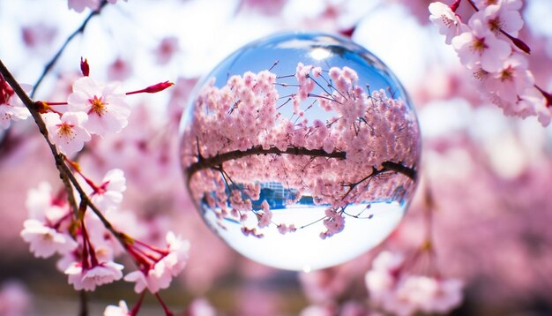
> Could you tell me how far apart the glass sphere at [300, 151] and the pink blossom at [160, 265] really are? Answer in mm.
65 mm
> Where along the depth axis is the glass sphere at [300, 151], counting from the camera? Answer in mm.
250 mm
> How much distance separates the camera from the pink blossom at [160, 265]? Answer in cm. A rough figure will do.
27 cm
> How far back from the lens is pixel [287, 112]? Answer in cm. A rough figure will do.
25 cm
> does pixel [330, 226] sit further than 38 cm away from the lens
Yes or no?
No
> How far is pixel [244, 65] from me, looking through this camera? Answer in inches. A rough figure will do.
10 in
